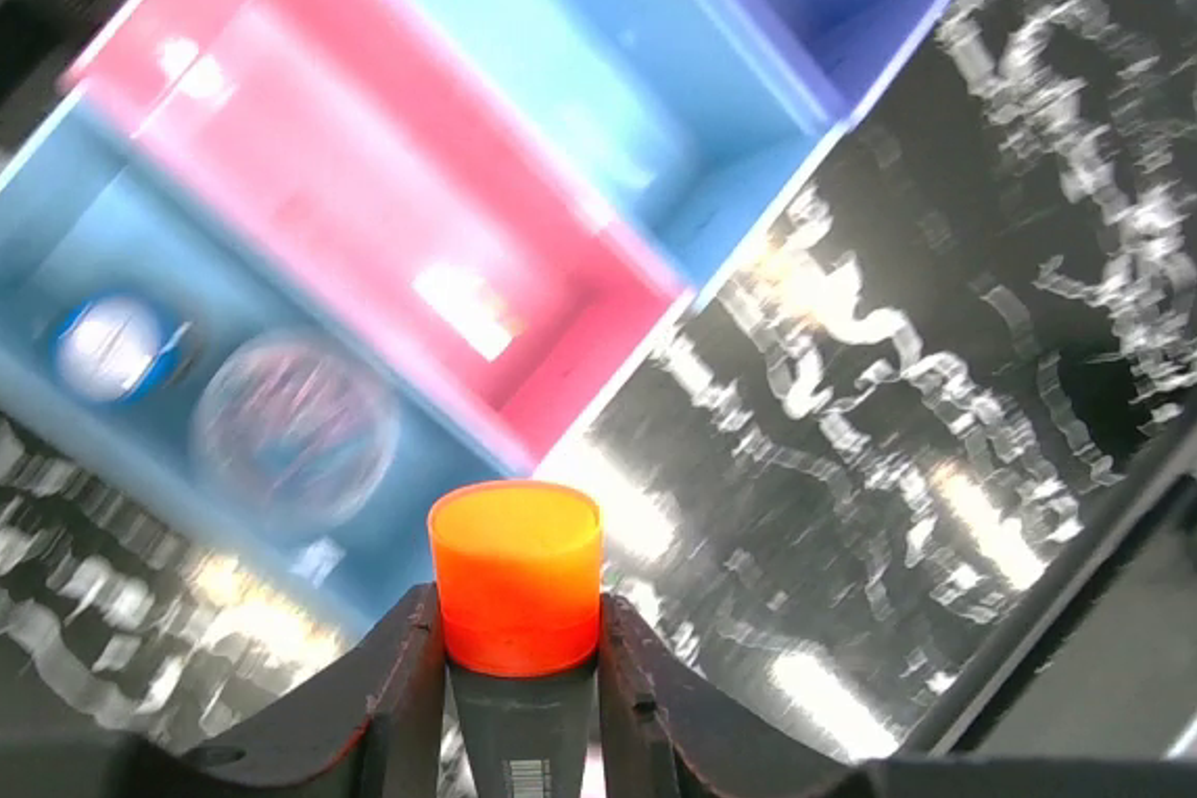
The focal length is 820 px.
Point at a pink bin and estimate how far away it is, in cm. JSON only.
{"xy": [312, 111], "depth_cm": 28.3}
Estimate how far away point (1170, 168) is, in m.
0.400
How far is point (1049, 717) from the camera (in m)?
0.449
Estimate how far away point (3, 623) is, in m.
0.290
